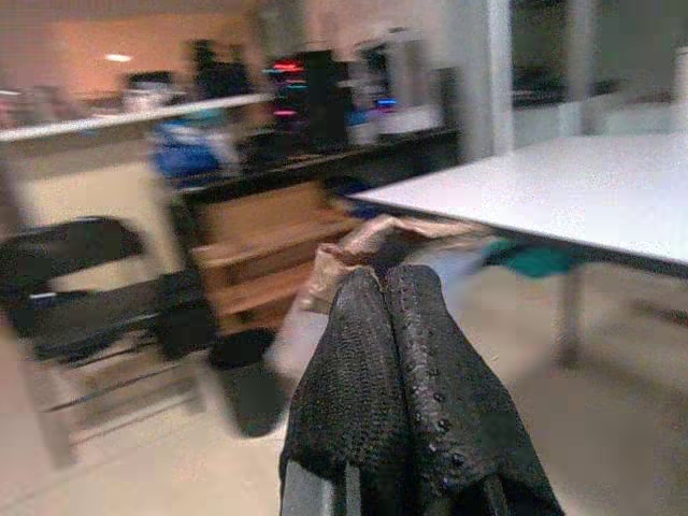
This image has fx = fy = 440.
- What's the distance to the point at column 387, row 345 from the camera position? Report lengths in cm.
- I'd say 7.0 centimeters.
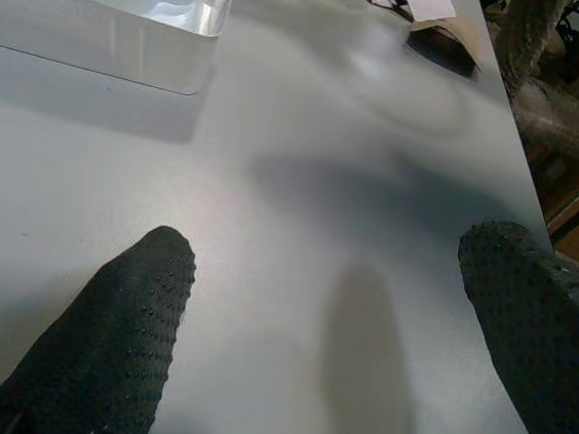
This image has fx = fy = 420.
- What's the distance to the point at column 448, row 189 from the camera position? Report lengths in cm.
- I'd say 17.5 centimeters.
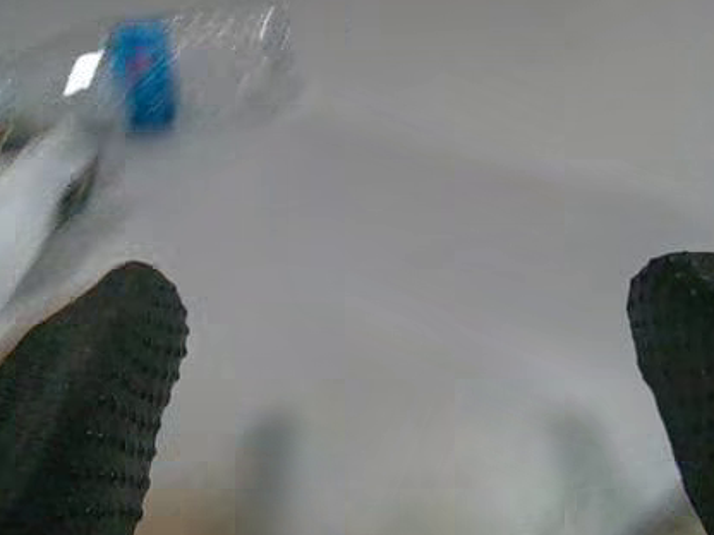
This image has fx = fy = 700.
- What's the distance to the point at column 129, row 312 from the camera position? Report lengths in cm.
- I'd say 8.4 centimeters.
